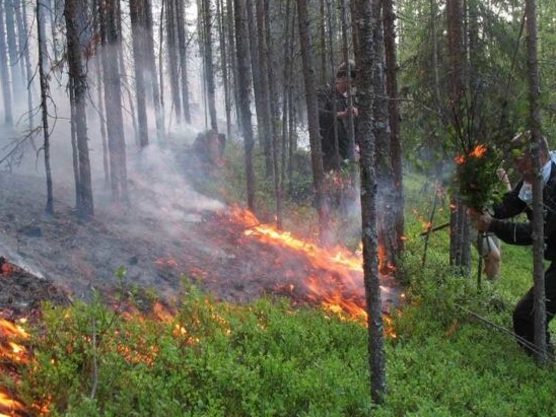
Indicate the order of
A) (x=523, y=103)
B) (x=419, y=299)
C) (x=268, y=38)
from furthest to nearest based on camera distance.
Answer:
(x=268, y=38) > (x=419, y=299) > (x=523, y=103)

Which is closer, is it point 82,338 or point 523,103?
point 82,338

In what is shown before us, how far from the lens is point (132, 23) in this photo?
49.1 ft

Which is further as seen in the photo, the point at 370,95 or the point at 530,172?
the point at 530,172

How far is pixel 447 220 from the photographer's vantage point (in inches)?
755

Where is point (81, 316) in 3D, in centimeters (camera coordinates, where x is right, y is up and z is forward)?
(-198, -108, 551)

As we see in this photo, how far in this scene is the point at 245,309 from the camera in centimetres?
688

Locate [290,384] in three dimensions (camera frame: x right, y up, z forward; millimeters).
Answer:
(116, -1598, 4989)

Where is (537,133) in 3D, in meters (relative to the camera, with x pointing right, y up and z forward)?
(2.96, 0.86, 6.17)

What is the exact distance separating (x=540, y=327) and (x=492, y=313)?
1847mm

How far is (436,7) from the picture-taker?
45.0ft

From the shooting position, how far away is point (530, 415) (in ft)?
17.3

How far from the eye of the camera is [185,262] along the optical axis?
31.6 feet

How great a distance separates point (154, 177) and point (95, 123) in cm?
769

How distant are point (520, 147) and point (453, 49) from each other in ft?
10.2

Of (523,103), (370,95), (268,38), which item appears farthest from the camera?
(268,38)

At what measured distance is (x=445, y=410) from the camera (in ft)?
15.5

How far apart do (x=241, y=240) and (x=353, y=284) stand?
9.97ft

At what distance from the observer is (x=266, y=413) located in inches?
178

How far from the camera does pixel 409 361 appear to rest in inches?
241

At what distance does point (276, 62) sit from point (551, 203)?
1827 centimetres

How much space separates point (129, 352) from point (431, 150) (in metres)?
7.75

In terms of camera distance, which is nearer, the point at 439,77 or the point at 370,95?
the point at 370,95
